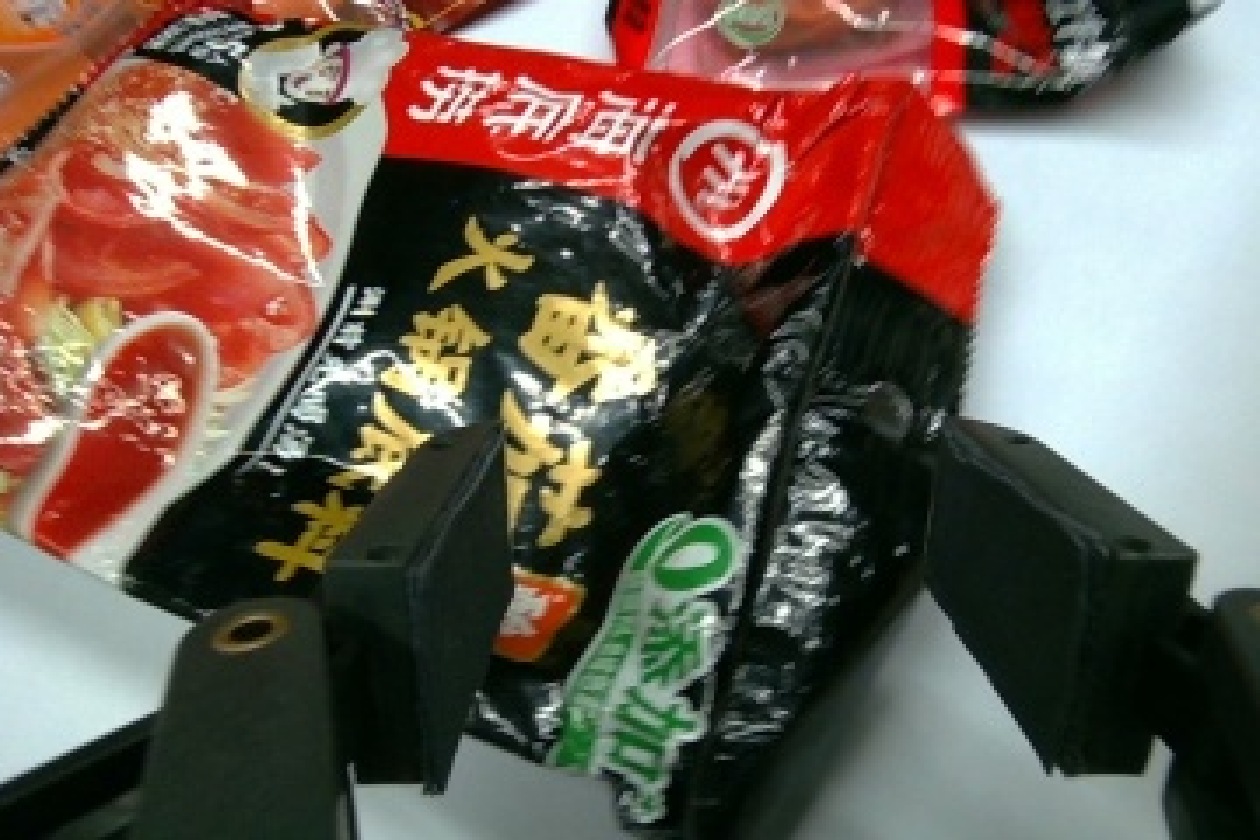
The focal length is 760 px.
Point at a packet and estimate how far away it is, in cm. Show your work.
Location: (999, 54)
Endpoints: (617, 56), (1139, 56)
Span in pixels = 1139 - 617 = 522 px
Actual span ≈ 13.1 cm
Depth = focal length × actual span / span in pixels = 760 × 13.1 / 522 = 19.1 cm
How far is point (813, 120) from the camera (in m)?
0.151
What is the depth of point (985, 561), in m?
0.082
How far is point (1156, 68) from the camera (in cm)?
19.9
